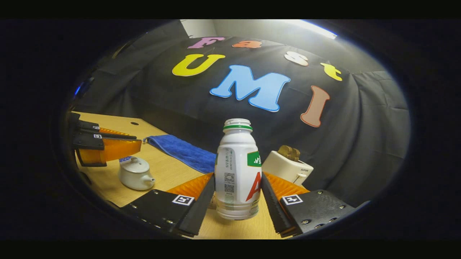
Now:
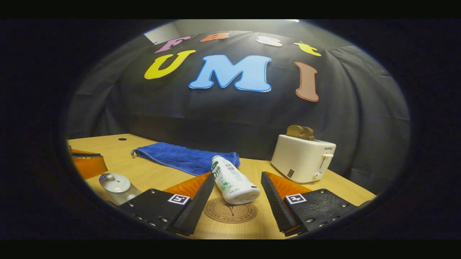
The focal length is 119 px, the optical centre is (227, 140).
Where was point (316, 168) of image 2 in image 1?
hidden
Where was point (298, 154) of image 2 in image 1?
[279, 169]
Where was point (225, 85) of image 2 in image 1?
[240, 98]
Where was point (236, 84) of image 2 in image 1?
[250, 99]
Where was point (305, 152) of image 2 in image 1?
[285, 169]
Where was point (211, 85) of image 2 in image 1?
[229, 96]
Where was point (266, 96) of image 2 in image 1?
[272, 116]
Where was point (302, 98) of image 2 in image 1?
[304, 123]
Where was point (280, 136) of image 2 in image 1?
[272, 152]
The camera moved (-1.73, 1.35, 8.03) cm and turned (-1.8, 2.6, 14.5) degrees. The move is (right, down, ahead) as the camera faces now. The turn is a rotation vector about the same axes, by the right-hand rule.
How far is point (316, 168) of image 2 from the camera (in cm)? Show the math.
Match in image 1: hidden, so can't triangulate
Depth by eye ≈ 24.0 cm
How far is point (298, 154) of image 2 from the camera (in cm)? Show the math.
Match in image 1: (279, 169)
Lens distortion: too large to triangulate
Depth by eye ≈ 28.1 cm
